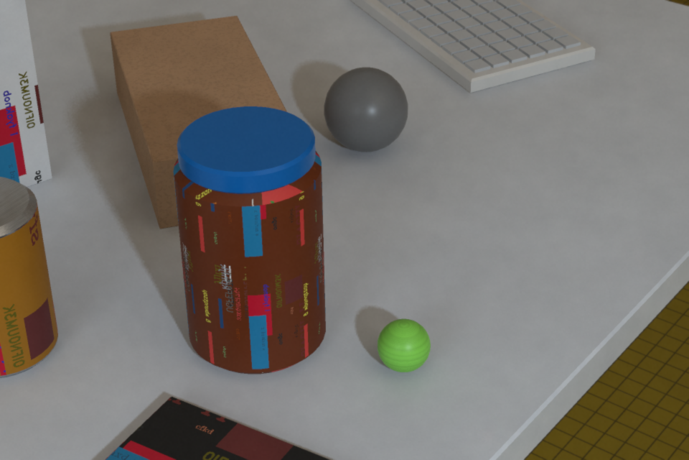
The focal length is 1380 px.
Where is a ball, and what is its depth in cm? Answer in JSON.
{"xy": [403, 345], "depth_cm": 85.1}
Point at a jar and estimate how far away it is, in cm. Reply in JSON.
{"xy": [251, 238], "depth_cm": 80.8}
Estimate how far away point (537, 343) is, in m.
0.89
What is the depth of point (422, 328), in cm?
86.3
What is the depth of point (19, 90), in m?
1.02
